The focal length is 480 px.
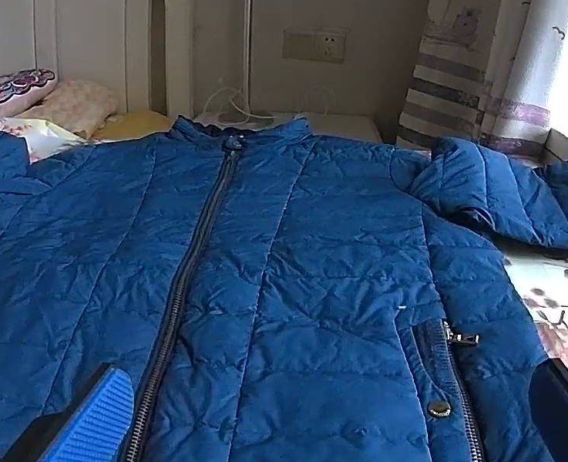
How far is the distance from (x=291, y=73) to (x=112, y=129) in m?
0.523

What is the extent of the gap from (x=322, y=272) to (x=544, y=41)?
47.8 cm

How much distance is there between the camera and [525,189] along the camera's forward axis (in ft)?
1.644

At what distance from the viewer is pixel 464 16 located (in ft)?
2.990

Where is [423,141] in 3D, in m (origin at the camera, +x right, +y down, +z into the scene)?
(0.319, -0.207, 1.050)

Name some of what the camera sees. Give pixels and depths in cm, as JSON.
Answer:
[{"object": "white headboard", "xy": [20, 16], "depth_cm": 121.0}, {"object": "blue quilted jacket", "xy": [297, 311], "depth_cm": 32.2}]

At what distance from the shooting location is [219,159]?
0.578m

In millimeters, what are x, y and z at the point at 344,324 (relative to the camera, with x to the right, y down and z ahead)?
(40, 62, 313)

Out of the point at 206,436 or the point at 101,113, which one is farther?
the point at 101,113

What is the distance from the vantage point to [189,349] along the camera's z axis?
288 millimetres

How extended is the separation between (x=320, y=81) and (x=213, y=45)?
12.76 inches

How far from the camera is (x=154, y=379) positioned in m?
0.266

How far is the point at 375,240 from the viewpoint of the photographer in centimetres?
40.4

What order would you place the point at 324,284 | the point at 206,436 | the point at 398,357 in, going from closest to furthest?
the point at 206,436, the point at 398,357, the point at 324,284

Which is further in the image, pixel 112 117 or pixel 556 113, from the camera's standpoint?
pixel 112 117

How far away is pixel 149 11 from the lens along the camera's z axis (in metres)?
1.204

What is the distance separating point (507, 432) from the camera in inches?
8.96

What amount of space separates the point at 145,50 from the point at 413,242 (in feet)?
3.709
